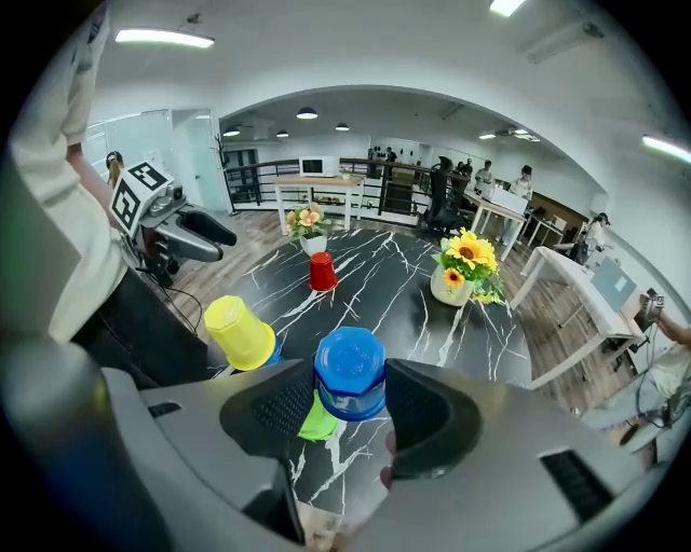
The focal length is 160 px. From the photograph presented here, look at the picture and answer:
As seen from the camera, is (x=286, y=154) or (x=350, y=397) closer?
(x=350, y=397)

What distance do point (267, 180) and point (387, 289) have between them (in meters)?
4.086

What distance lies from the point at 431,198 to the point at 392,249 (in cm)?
188.2

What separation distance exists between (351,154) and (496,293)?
16.298ft

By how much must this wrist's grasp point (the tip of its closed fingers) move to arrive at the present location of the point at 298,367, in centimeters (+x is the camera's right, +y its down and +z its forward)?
(-2.5, 0.3, -1.3)

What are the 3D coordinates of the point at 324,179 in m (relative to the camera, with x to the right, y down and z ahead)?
(-0.302, -1.225, 1.799)

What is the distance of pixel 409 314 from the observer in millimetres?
358

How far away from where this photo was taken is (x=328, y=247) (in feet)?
1.849

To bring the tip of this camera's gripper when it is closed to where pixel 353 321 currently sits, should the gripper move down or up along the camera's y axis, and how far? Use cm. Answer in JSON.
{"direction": "down", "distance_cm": 3.7}

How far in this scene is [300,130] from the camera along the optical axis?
3408mm

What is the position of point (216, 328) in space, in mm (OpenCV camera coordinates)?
(-136, 50, 136)

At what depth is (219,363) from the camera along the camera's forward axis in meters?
0.245

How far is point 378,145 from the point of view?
3.652m

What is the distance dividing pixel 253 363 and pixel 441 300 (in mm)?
414

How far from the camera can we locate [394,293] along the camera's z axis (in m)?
0.405

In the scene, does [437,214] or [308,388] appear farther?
[437,214]

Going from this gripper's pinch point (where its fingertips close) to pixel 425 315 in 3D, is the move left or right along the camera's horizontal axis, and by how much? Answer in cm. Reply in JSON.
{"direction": "right", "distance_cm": 18.6}

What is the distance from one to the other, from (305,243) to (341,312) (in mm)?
251

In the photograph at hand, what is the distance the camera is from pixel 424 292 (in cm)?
41.2

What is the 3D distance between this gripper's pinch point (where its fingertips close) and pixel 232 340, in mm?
126

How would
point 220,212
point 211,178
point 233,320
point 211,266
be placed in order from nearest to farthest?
point 233,320
point 211,266
point 211,178
point 220,212

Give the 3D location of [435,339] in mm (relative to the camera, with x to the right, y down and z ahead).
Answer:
(182, 126, 309)

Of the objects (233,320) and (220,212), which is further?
(220,212)

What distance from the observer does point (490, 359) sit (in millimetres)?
262

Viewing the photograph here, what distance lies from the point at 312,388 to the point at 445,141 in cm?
578.9

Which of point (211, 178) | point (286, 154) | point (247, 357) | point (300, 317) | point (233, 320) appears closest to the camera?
point (233, 320)

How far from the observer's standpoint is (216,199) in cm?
290.5
